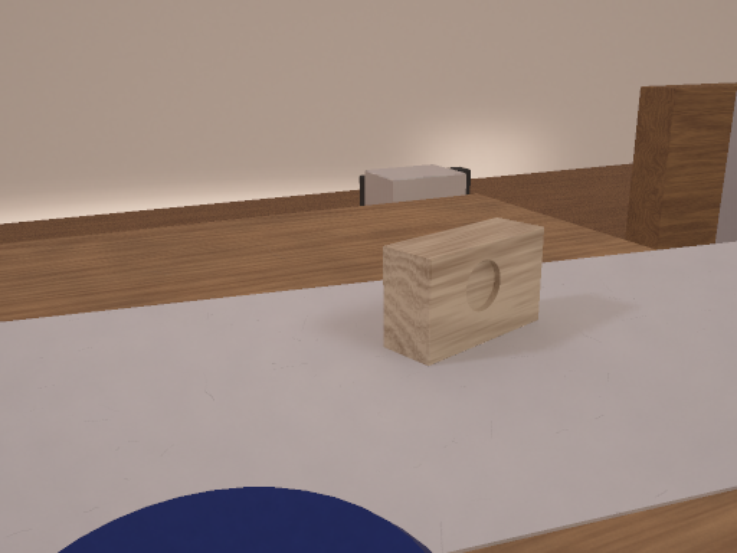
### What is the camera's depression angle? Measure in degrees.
Approx. 18°

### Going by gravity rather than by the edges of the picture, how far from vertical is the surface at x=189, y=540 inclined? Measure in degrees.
Approx. 90°

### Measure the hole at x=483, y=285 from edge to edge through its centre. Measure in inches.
Approx. 0.9 in

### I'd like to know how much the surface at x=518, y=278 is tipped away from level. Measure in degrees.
Approx. 90°

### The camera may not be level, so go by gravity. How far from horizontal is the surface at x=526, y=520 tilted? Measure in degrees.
Approx. 0°

